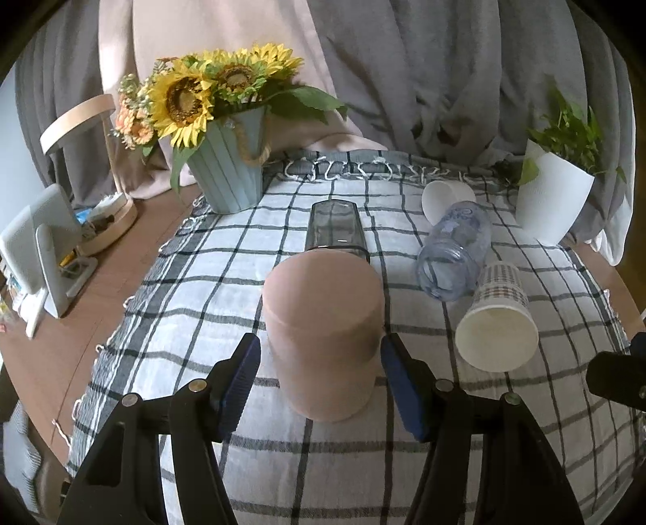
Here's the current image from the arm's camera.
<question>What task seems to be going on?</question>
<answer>A gripper seems to be reaching for or handling the cups and containers on the table.</answer>
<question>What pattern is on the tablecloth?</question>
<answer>A dark grid check on white</answer>
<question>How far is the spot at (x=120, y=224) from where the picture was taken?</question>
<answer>37.3 centimeters</answer>
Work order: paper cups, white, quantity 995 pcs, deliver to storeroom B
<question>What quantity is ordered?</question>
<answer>995 pcs</answer>
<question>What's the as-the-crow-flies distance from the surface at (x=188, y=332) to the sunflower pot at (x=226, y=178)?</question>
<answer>22.9 centimeters</answer>
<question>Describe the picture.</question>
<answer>A gripper with two jaws is over a cloth-covered table holding a pink cylindrical container, clear and white cups, sunflowers in a pot and a leafy plant, with curtains behind.</answer>
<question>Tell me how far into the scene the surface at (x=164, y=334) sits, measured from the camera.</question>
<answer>21.7 centimeters</answer>
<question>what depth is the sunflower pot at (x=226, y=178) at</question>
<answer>33.0 centimeters</answer>
